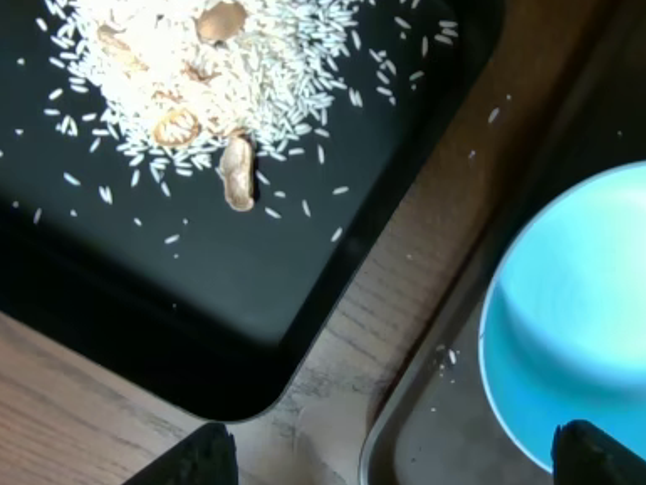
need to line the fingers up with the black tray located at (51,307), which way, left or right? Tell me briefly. The answer is left.
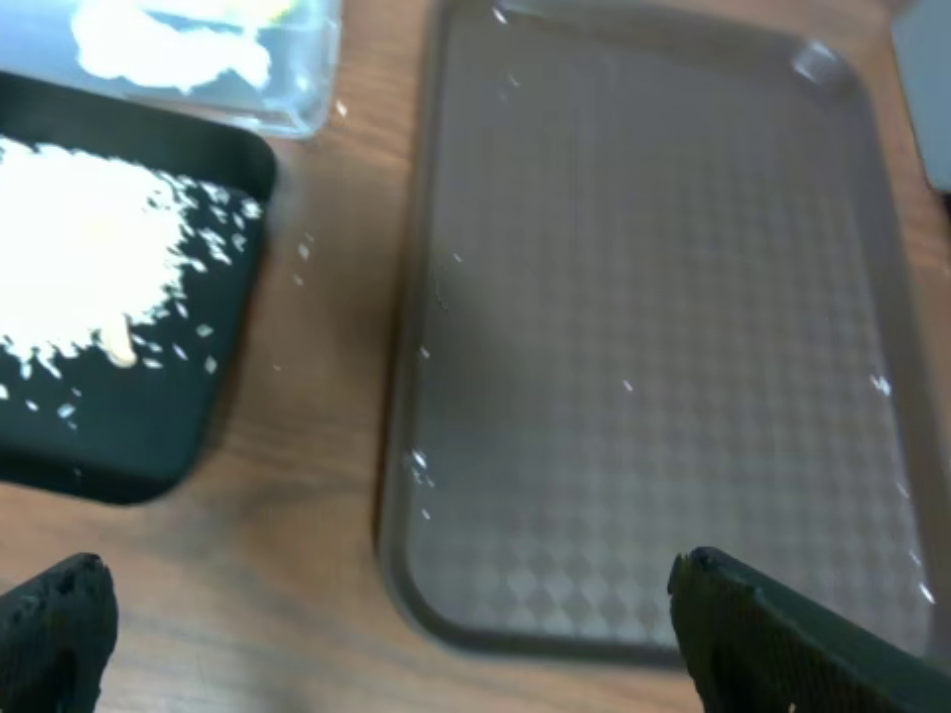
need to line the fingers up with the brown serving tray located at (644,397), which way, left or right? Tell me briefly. The answer is right.
